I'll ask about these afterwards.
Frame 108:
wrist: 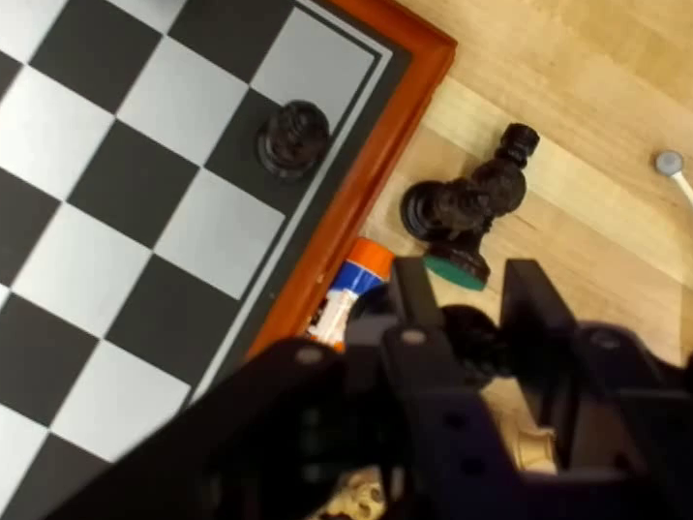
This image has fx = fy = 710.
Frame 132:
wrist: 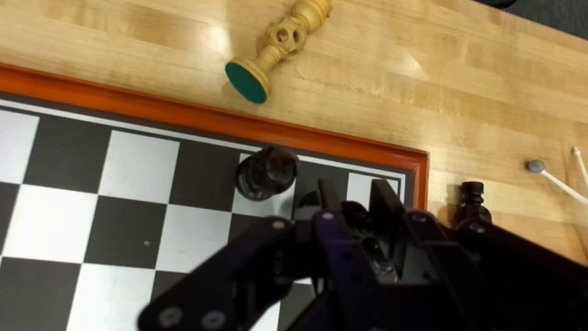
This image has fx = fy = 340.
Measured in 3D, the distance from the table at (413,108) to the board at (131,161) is 225 mm.
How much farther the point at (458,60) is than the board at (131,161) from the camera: 106 mm.
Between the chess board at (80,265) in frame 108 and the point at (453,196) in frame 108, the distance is 150 mm.
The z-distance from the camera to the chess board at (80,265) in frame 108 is 282 mm.
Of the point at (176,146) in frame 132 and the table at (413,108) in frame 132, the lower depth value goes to the point at (176,146) in frame 132.
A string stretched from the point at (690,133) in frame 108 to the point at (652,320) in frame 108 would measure 96 mm.
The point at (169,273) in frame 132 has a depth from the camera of 204 mm.
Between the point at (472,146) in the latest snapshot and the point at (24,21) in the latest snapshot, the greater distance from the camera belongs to the point at (472,146) in the latest snapshot.
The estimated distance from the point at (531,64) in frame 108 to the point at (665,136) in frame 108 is 79 mm.
